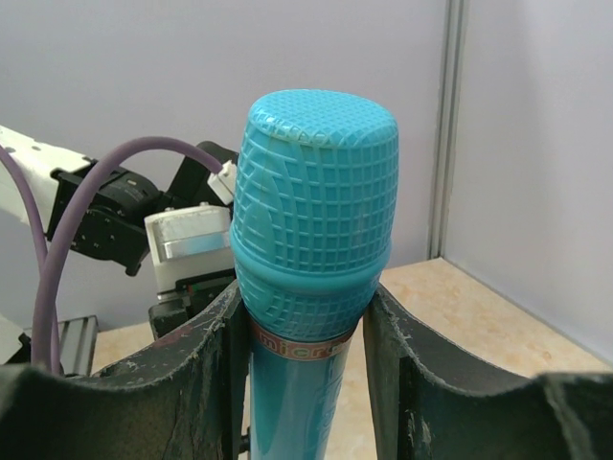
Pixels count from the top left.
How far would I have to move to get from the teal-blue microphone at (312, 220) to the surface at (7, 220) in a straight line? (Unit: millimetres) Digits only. 729
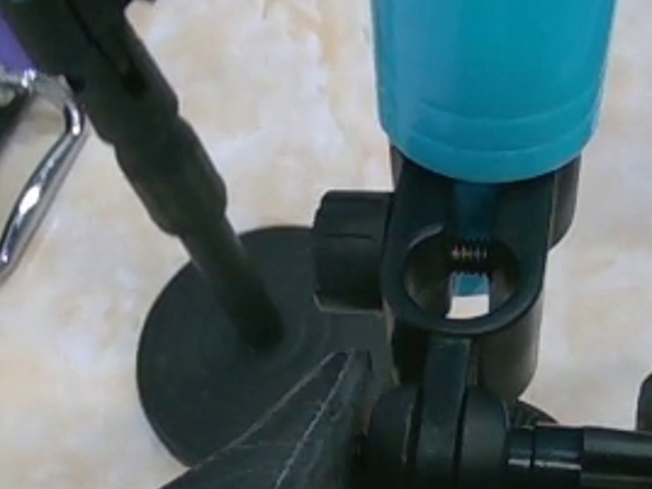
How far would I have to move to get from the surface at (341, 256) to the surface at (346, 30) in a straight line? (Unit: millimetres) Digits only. 384
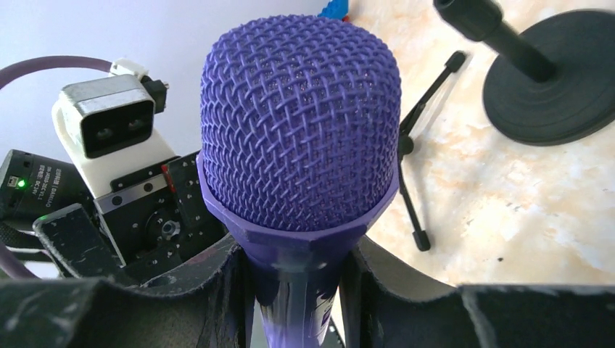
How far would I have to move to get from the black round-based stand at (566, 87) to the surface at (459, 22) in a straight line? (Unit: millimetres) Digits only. 119
